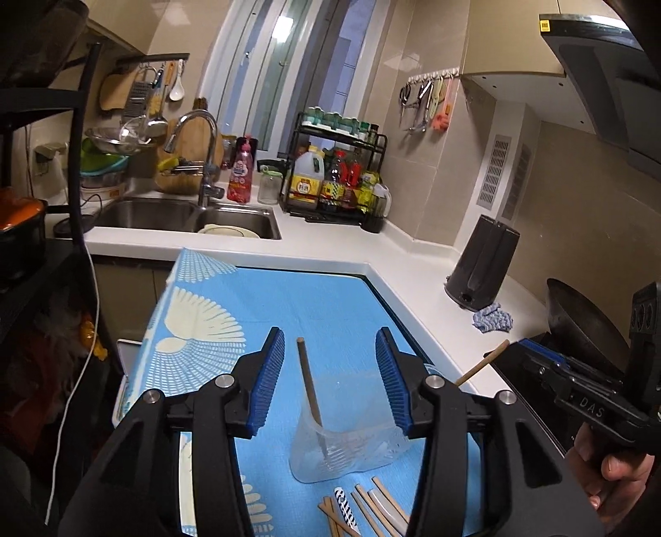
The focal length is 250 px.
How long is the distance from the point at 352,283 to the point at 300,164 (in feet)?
1.783

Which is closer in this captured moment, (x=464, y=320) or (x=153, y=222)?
(x=464, y=320)

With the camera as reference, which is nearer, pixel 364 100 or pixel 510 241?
pixel 510 241

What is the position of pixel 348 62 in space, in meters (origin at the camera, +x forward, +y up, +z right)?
(0.966, 1.039, 0.089)

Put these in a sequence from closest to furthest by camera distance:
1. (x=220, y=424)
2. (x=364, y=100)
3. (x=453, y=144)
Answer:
(x=220, y=424)
(x=453, y=144)
(x=364, y=100)

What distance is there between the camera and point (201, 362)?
1.098 ft

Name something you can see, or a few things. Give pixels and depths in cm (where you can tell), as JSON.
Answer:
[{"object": "chopstick", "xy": [309, 380]}, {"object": "clear cup", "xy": [351, 450]}, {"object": "blue mat", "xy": [256, 298], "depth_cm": 51.6}]

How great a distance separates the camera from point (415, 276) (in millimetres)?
726

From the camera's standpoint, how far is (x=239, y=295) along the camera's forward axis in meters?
0.505

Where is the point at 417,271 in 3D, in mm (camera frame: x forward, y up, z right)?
(767, -8, 272)

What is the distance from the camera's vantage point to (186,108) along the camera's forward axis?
793mm

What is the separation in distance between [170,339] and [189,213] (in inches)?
27.97

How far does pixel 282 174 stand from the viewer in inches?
41.01

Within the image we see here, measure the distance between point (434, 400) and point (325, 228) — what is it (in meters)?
0.882

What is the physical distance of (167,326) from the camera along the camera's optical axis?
35.4 centimetres

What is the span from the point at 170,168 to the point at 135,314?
506mm

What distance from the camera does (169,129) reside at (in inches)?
30.47

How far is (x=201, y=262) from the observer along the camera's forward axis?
52.3cm
